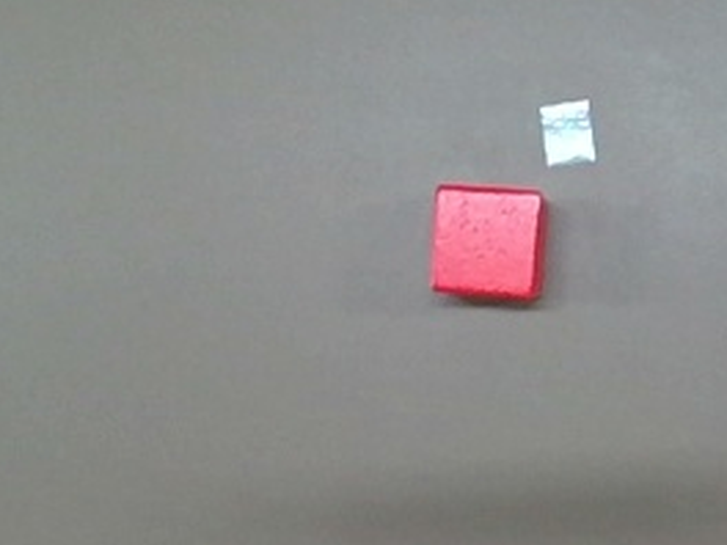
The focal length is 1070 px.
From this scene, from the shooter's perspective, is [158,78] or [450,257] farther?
[158,78]

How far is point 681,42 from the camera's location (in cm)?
52.3

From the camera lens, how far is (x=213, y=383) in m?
0.576

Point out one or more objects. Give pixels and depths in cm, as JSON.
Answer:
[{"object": "small white scrap", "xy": [565, 136], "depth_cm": 53.6}]

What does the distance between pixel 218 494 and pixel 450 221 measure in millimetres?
196

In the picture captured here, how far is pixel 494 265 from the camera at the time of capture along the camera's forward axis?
0.501 meters

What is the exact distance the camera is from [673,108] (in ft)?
1.717

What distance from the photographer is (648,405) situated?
20.66 inches

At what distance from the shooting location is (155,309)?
58.3 centimetres

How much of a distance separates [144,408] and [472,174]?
0.691 ft

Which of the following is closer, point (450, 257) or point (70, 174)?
point (450, 257)

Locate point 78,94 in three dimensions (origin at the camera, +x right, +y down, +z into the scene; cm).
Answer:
(-13.9, -8.6, 59.2)

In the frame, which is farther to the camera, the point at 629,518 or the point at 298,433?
the point at 298,433

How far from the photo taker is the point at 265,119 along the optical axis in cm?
57.0

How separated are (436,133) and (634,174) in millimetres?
101

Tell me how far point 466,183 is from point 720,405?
170 millimetres

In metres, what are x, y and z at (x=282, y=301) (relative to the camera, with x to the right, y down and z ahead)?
(-0.040, 0.016, 0.568)

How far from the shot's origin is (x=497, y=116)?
543mm
